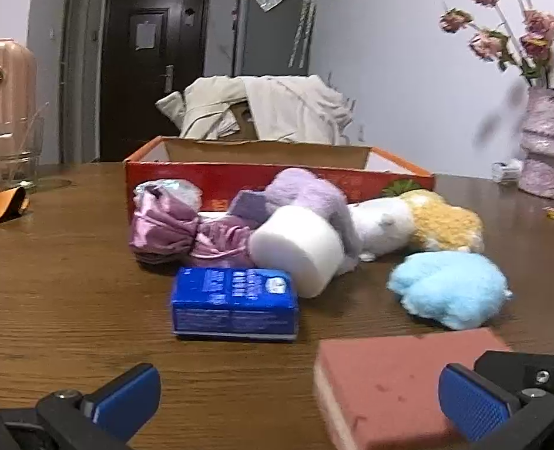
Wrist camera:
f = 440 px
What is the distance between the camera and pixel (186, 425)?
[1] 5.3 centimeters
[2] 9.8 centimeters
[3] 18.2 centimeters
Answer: [3]
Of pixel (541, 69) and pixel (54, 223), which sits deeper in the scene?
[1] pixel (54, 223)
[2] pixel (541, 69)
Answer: [2]
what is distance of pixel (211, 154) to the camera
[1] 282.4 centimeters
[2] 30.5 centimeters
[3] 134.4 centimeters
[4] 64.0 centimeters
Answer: [4]
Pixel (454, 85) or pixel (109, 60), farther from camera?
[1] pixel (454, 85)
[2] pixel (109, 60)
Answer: [2]
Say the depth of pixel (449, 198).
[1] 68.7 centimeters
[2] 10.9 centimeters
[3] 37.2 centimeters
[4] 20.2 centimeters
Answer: [1]
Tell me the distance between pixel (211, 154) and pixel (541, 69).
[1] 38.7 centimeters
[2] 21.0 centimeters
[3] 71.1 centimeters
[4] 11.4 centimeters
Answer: [3]
